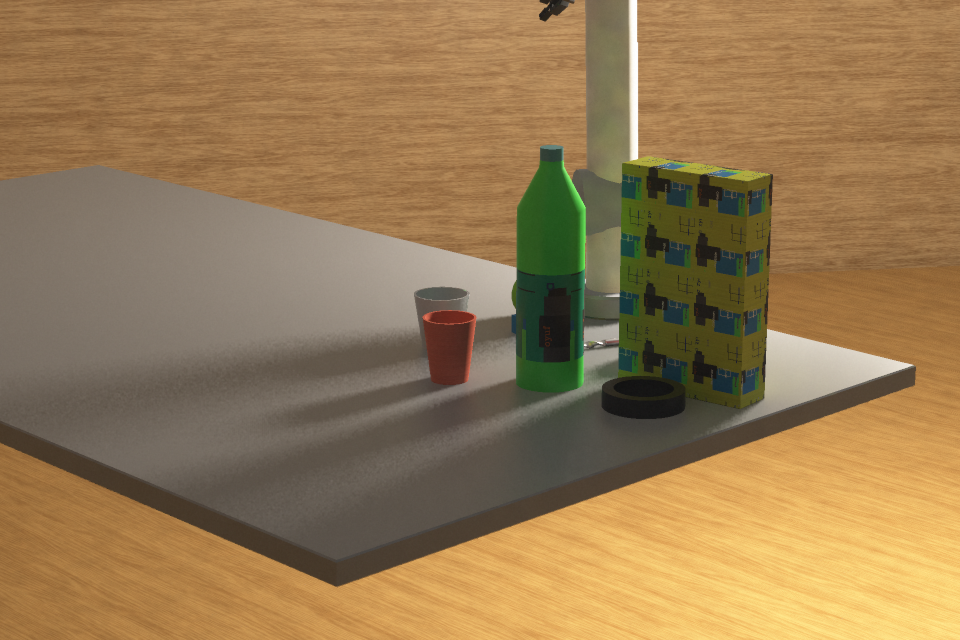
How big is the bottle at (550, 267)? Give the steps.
True size: about 31.7 cm
Opposite edges: (549, 392), (552, 145)
Size in the image = sqrt((552 - 549)^2 + (392 - 145)^2) = 247 px
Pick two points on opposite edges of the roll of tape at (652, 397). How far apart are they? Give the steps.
True size: about 10.1 cm
Opposite edges: (602, 397), (684, 397)
Size in the image = 684 - 602 = 82 px
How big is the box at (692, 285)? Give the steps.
True size: about 29.8 cm
Opposite edges: (689, 397), (697, 163)
Size in the image = sqrt((697 - 689)^2 + (397 - 163)^2) = 234 px
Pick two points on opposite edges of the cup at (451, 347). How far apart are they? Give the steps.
True size: about 5.8 cm
Opposite edges: (427, 347), (472, 347)
Size in the image = 472 - 427 = 45 px
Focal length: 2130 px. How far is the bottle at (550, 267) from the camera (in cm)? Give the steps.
Depth = focal length * true size / size in the image = 2130 * 31.7 / 247 = 273.4 cm
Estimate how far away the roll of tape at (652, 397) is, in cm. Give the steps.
Depth = focal length * true size / size in the image = 2130 * 10.1 / 82 = 262.4 cm
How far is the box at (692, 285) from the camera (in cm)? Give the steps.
Depth = focal length * true size / size in the image = 2130 * 29.8 / 234 = 271.3 cm
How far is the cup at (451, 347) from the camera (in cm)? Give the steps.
Depth = focal length * true size / size in the image = 2130 * 5.8 / 45 = 274.5 cm
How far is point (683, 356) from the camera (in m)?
2.707
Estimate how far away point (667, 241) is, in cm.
268.6
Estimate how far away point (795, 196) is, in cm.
638.1
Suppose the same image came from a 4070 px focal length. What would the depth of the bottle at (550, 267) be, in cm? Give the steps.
Depth = focal length * true size / size in the image = 4070 * 31.7 / 247 = 522.3 cm
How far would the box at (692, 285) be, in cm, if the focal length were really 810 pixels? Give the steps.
Depth = focal length * true size / size in the image = 810 * 29.8 / 234 = 103.2 cm
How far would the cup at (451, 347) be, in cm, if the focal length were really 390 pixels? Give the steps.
Depth = focal length * true size / size in the image = 390 * 5.8 / 45 = 50.3 cm
